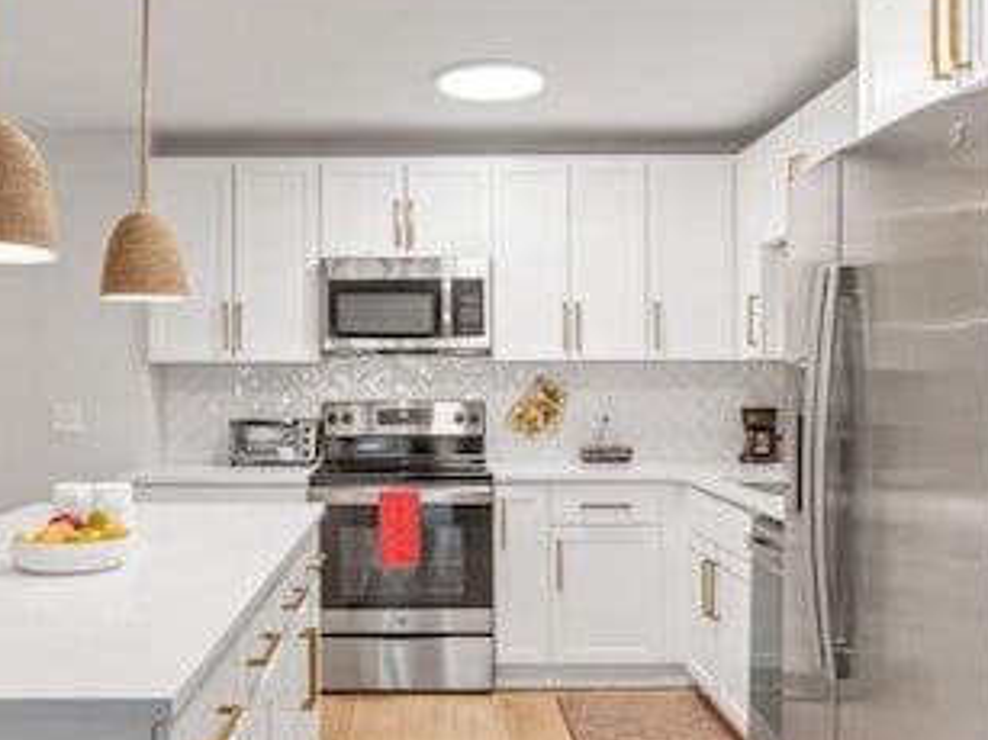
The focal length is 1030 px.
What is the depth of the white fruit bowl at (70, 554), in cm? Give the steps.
Edge pixels: (11, 557), (128, 556)
Physical span ≈ 23.6 cm
Span in the image = sqrt((128 - 11)^2 + (557 - 556)^2) = 117 px
Distance from the camera = focal length * physical span / span in the image = 1030 * 23.6 / 117 = 207.8 cm
